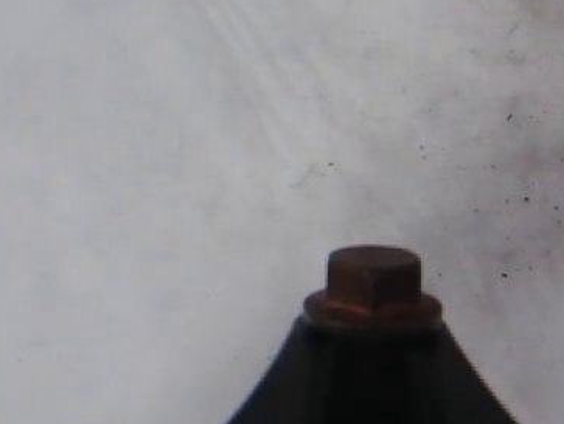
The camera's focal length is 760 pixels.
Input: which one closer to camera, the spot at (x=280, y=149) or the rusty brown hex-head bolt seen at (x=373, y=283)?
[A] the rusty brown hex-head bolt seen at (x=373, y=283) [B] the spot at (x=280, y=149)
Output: [A] the rusty brown hex-head bolt seen at (x=373, y=283)
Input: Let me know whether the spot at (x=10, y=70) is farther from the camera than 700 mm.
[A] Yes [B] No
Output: [B] No
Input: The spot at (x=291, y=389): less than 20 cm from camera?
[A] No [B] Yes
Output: [B] Yes
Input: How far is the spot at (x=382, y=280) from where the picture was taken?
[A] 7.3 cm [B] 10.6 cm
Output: [B] 10.6 cm
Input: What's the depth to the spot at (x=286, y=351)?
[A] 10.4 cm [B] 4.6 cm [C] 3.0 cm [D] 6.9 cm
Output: [A] 10.4 cm
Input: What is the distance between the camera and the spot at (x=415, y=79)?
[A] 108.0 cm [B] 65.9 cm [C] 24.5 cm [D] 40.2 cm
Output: [C] 24.5 cm
